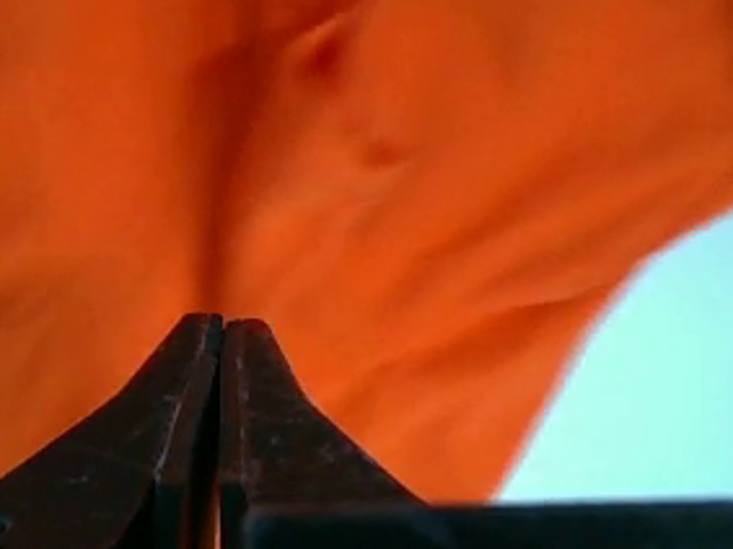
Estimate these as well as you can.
How far does the surface at x=666, y=151 lie from the point of view of this shot?
Answer: roughly 27.8cm
Distance, the surface at x=516, y=6 to the surface at x=625, y=34?
Answer: roughly 3.9cm
Depth of the surface at x=480, y=239 minus depth of the surface at x=213, y=151?
Answer: roughly 4.0cm
The surface at x=723, y=444 is how far from the camera?
Answer: roughly 36.1cm
The surface at x=143, y=242 and the surface at x=625, y=34: which is further from the camera?
Answer: the surface at x=625, y=34
Guess how far the surface at x=516, y=6 is from the lens.
Answer: roughly 24.4cm
How far is the surface at x=666, y=151 from the surface at x=213, y=151?
Answer: roughly 12.6cm
